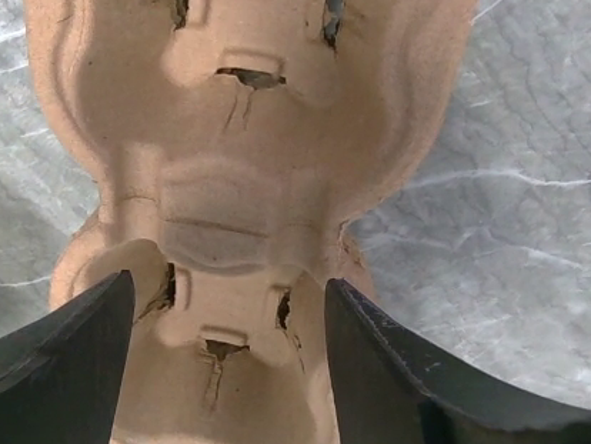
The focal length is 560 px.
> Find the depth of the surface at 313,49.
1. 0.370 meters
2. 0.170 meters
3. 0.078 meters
2.
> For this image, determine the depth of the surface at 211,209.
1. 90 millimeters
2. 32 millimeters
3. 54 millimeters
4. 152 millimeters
4.
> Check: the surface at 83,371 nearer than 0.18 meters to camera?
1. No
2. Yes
2.
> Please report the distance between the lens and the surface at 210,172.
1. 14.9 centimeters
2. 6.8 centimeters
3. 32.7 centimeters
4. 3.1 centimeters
1.
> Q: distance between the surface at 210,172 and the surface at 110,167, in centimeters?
2.9 centimeters
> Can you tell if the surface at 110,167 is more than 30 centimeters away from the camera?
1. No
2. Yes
1.
